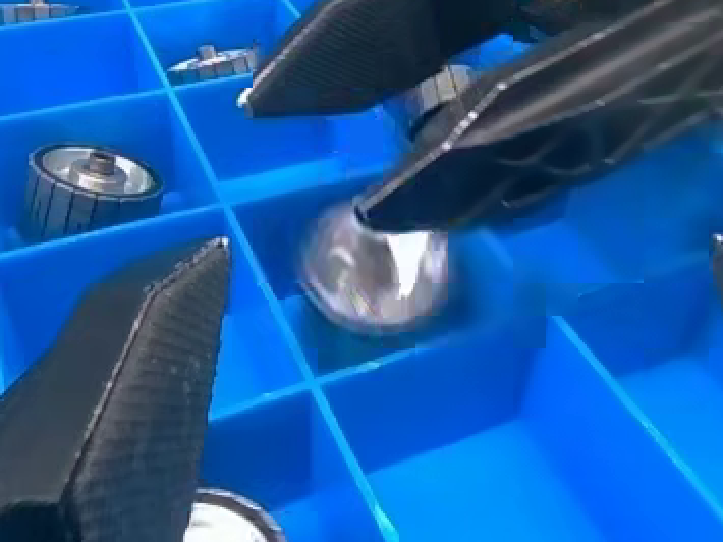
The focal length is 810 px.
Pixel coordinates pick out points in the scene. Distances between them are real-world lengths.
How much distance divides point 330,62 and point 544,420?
0.316 feet

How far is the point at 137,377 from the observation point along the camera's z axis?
0.245 feet

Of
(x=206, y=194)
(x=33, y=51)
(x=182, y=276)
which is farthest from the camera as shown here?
(x=33, y=51)

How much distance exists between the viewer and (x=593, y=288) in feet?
0.579

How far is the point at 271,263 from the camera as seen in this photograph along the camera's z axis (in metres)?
0.201

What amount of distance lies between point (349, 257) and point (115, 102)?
0.089 metres

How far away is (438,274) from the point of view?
0.183m

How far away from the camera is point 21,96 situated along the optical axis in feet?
0.845

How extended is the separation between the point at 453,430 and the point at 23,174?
0.438 feet

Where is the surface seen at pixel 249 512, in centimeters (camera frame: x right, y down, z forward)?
(-1.9, 4.2, 14.5)

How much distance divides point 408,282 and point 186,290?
0.094 m

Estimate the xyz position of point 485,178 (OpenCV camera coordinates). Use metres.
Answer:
(0.022, -0.016, 0.138)

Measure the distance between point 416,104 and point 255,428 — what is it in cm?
10.7

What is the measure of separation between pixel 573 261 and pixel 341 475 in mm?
106

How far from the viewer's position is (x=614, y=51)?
140 mm

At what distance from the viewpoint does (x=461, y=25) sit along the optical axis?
0.196m

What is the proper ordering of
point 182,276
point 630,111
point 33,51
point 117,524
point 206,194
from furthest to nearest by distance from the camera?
point 33,51 > point 206,194 > point 630,111 > point 182,276 > point 117,524

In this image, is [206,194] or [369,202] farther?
[206,194]

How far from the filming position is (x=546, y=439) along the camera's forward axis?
18.2cm

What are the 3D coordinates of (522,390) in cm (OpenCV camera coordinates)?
(3.7, 2.7, 18.4)

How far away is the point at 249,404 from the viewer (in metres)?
0.153

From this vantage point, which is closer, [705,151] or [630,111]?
[630,111]

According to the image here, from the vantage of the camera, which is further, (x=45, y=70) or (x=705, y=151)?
(x=45, y=70)
